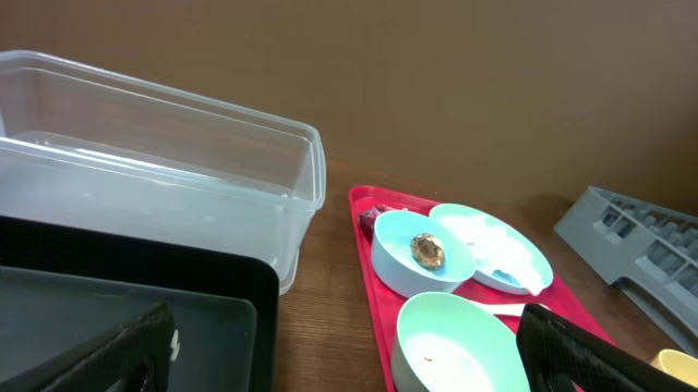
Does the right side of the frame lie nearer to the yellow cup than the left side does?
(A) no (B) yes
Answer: B
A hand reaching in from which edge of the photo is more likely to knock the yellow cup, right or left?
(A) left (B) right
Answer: B
